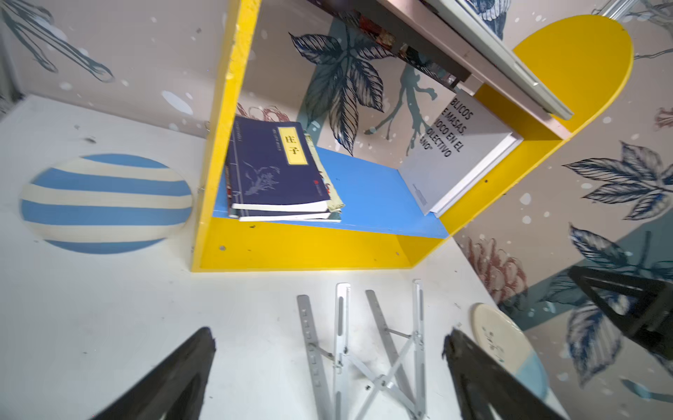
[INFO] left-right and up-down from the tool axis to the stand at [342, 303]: Right 13 mm / down 172 mm.
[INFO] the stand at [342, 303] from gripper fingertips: 242 mm.
